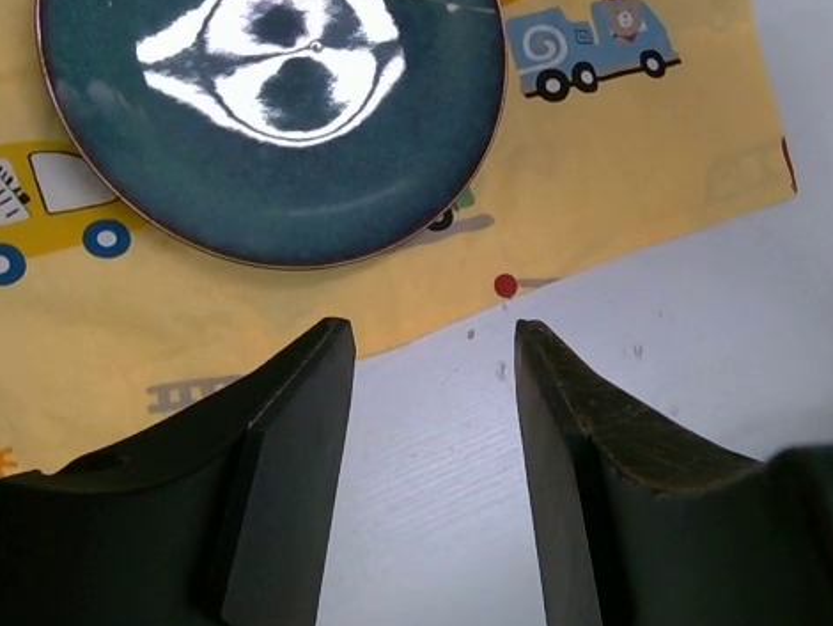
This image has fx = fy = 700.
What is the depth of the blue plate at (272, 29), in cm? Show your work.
True span ≈ 21.3 cm
Edges: (39, 44), (504, 44)
Apparent span = 504 - 39 = 465 px
Depth = focal length · true span / apparent span = 700 · 21.3 / 465 = 32.1 cm
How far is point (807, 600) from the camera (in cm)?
3.4
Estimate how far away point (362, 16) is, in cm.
35.2
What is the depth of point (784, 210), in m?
0.46
